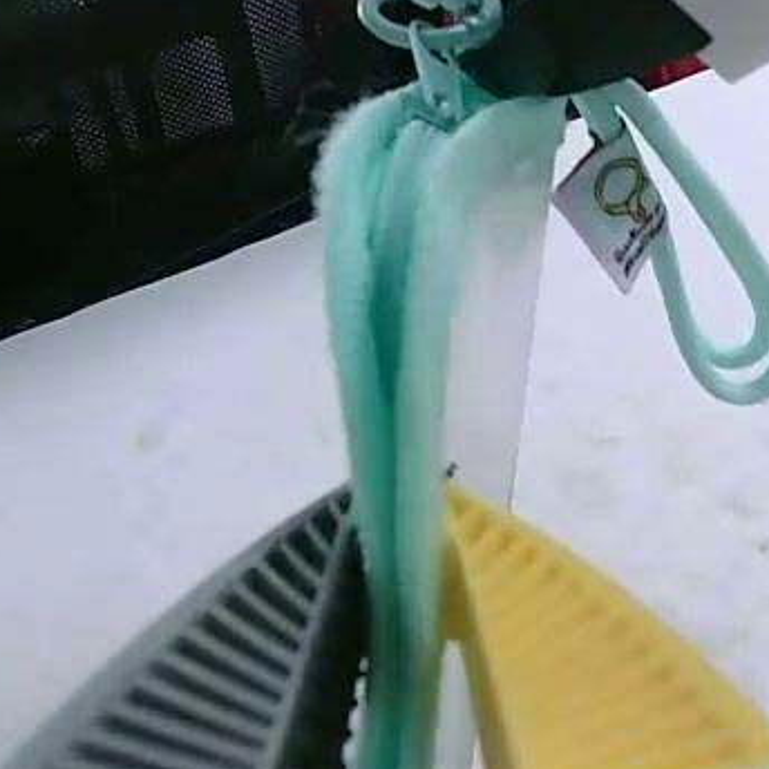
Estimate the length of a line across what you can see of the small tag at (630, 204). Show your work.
Physical size: about 2.0 cm
Endpoints: (585, 239), (656, 185)
Apparent size = sqrt((656 - 585)^2 + (239 - 185)^2) = 89 px
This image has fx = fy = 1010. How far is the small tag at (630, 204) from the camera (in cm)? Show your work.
Distance = focal length * physical size / apparent size = 1010 * 2.0 / 89 = 22.7 cm
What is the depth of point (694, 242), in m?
0.50
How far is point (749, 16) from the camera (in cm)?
16.3
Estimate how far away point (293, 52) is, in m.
0.62
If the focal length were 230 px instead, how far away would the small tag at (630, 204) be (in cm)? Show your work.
Distance = focal length * physical size / apparent size = 230 * 2.0 / 89 = 5.2 cm
